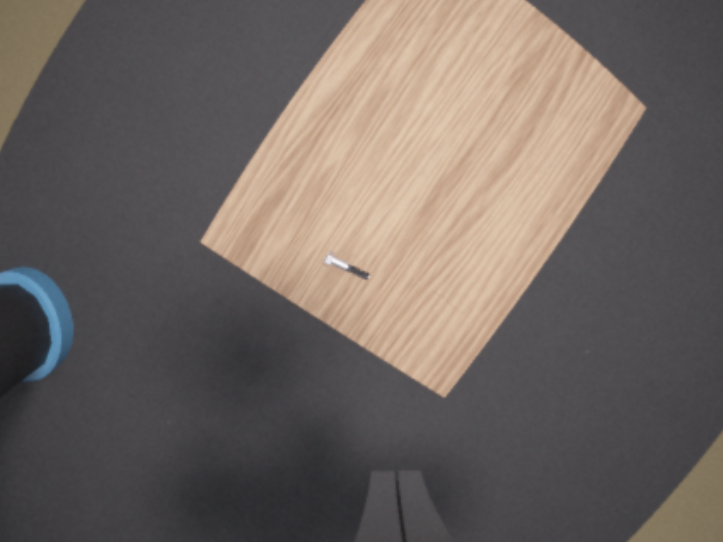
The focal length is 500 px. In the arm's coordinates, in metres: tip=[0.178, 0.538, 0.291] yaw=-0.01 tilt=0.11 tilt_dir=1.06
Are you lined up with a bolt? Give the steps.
Bolt: at (345, 266)
Spot straight below the gripper: (363, 313)
Offset right in the picture ≈ -0.013 m
Offset up in the picture ≈ 0.035 m
Picture right, in the arm's axes = (cos(yaw), sin(yaw)) = (cos(-0.01), sin(-0.01)) = (1.000, -0.010)
Picture up, in the arm's axes = (-sin(yaw), cos(yaw)) = (0.010, 1.000)
Move = offset right × picture right + offset up × picture up = -0.013 × (1.000, -0.010) + 0.035 × (0.010, 1.000) = (-0.013, 0.035) m
Target = tip + move = (0.178, 0.538) + (-0.013, 0.035) = (0.165, 0.573) m
Distance to move = √((-0.013)² + 0.035²) = 0.037 m
Lined up (within 0.02 m)? 0.037 ≥ 0.02, so no
